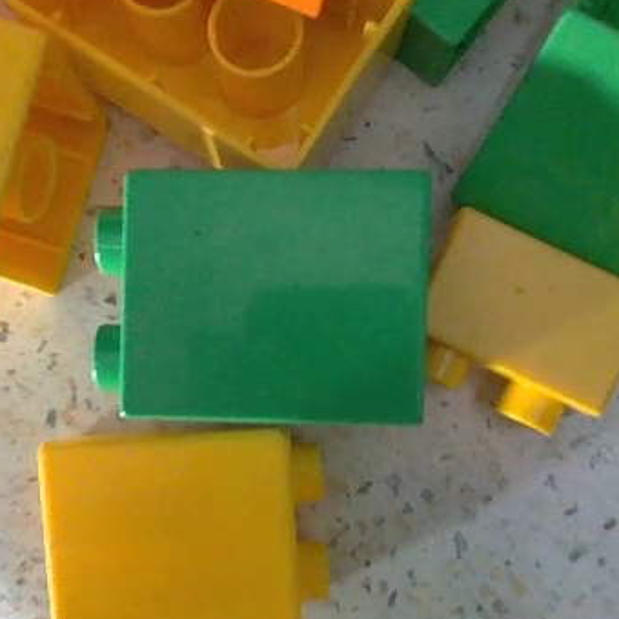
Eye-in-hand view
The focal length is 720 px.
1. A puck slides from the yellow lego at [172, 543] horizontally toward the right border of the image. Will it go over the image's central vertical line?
Yes
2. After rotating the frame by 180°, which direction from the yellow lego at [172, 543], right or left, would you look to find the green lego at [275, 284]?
Left
